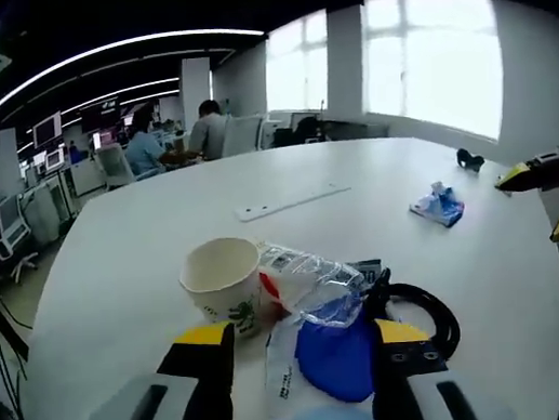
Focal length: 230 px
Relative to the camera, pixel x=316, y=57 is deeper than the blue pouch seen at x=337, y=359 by 290 cm.
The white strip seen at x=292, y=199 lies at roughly 50 cm from the camera.
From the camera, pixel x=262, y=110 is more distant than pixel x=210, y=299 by 441 cm.
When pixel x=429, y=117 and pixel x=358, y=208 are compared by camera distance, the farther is pixel x=429, y=117.
